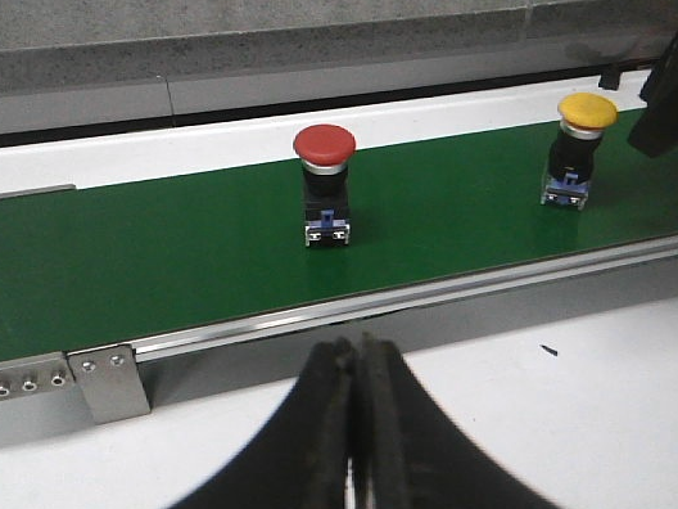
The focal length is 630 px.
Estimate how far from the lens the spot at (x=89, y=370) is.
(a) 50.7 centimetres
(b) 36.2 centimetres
b
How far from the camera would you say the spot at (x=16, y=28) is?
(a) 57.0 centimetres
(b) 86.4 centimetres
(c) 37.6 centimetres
a
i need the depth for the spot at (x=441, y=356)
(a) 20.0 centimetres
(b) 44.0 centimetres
b
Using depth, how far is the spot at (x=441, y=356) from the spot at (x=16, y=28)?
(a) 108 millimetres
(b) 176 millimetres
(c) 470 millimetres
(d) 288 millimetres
c
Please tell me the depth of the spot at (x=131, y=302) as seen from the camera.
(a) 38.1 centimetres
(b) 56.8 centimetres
a
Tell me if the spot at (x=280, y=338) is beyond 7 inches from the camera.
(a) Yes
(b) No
a
